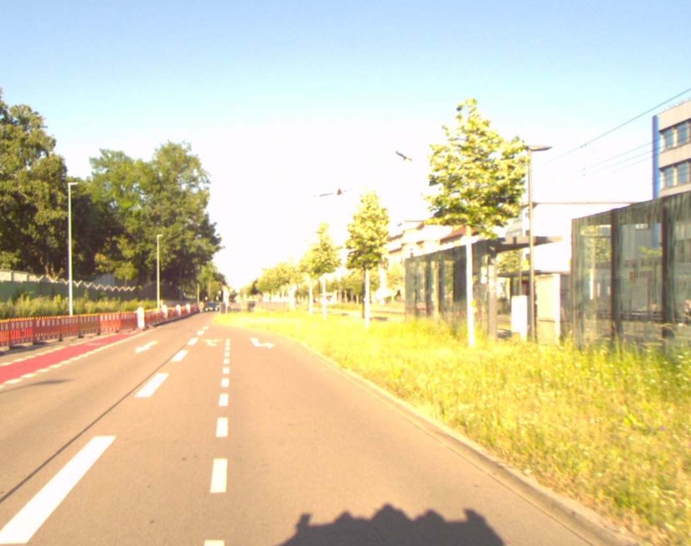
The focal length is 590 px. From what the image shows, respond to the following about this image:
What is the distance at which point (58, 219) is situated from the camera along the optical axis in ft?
148

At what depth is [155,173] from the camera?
225ft

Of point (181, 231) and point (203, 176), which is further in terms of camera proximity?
point (203, 176)

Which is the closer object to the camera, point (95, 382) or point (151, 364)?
point (95, 382)

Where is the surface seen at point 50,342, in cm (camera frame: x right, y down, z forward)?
(-1313, 305, 2444)

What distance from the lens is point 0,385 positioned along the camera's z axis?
37.4 feet

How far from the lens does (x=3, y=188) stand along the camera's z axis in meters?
42.3

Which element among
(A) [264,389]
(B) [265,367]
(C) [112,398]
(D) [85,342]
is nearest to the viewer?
(C) [112,398]

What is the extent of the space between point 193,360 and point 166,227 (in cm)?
5772

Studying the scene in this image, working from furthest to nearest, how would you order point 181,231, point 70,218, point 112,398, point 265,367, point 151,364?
point 181,231 > point 70,218 > point 151,364 > point 265,367 > point 112,398

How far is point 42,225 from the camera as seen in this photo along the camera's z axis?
53.6m

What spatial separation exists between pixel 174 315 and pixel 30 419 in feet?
141

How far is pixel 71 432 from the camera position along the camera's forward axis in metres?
7.19

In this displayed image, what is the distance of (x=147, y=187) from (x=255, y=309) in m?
29.8

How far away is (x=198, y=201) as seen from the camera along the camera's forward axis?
73731 mm

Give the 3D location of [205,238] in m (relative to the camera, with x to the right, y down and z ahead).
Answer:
(-18.75, -4.79, 78.12)

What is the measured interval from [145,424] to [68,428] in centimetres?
106

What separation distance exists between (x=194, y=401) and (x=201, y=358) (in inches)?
285

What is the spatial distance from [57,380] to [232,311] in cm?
3431

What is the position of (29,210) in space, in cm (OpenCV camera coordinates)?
(-3131, -645, 5453)

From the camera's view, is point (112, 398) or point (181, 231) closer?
point (112, 398)

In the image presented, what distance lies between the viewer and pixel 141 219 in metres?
74.2

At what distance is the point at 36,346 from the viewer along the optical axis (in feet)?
71.0
